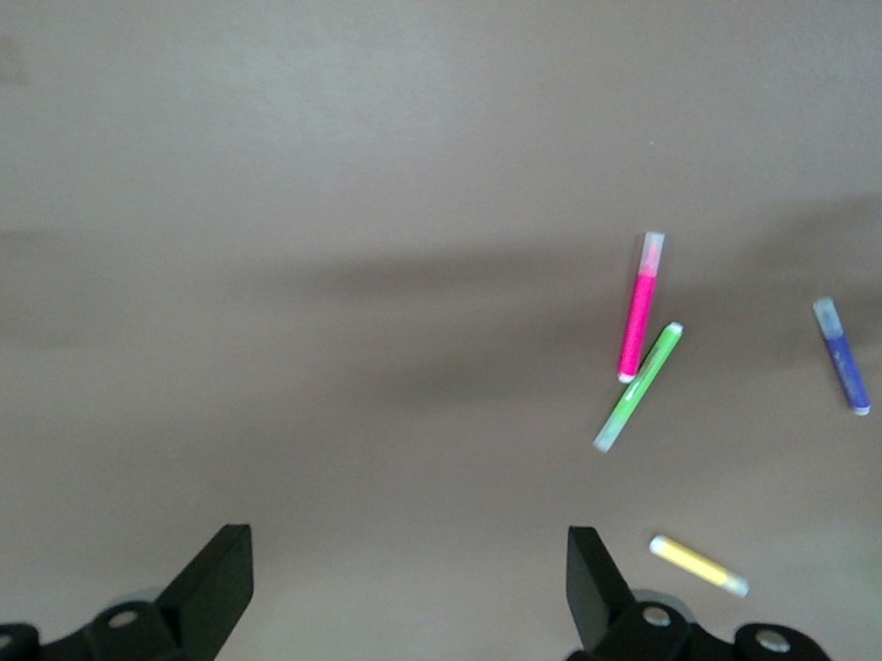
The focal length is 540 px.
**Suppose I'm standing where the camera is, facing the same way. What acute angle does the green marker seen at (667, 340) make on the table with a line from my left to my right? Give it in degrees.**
66 degrees

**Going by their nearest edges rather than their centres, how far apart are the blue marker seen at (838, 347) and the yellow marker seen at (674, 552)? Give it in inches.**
8.1 inches

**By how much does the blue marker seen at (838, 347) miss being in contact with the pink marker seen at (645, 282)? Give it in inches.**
6.4 inches

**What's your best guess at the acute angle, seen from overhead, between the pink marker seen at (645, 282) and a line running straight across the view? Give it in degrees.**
83 degrees

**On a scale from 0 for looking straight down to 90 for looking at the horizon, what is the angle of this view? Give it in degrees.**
18 degrees

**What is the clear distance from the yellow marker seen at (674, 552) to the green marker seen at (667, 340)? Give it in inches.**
4.9 inches

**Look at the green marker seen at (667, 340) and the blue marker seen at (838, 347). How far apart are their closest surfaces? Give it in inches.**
5.2 inches

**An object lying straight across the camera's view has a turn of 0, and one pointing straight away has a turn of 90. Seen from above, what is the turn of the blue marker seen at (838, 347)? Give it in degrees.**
60 degrees

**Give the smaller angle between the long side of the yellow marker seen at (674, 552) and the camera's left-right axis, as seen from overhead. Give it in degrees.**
33 degrees

